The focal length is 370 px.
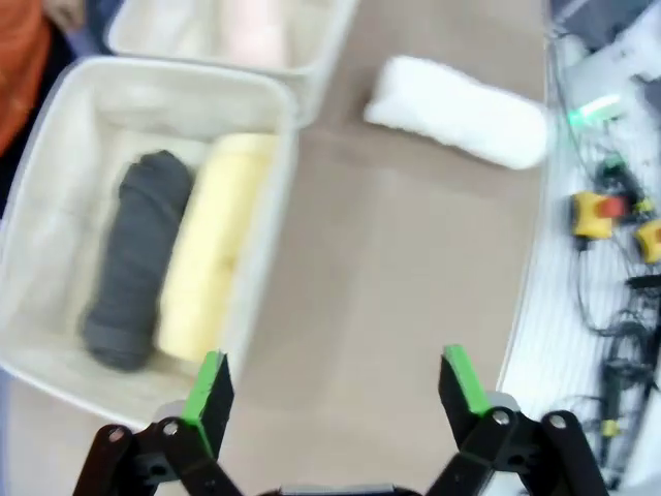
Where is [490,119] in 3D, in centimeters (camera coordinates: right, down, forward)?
(17.5, -14.7, 36.4)

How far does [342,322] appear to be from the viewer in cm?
39.6

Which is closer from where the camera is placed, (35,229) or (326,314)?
(35,229)

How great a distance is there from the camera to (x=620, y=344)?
1.986 ft

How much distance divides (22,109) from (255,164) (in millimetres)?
473

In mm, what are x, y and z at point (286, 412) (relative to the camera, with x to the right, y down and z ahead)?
(-46, 170, 377)

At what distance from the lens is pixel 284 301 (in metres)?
0.390

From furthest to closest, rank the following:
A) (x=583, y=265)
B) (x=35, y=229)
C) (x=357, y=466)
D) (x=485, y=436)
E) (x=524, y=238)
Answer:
1. (x=583, y=265)
2. (x=524, y=238)
3. (x=357, y=466)
4. (x=35, y=229)
5. (x=485, y=436)

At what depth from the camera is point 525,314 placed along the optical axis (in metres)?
0.581

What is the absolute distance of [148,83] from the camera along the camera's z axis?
29.0cm

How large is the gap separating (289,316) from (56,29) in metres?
0.628

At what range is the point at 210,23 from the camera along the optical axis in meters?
0.409

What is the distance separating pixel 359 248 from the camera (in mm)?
406

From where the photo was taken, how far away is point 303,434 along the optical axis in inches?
14.84

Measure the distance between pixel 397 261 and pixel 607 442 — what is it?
67.3 cm

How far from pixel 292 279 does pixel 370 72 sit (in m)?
0.270

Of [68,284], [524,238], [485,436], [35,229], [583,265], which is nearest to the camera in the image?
[485,436]

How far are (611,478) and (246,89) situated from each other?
102.6cm

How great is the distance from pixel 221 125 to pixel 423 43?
298 millimetres

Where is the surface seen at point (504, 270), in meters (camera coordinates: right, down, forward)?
(0.216, 0.019, 0.426)

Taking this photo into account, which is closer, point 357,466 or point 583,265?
point 357,466

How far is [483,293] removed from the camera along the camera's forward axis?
16.54 inches

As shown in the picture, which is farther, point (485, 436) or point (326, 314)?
point (326, 314)
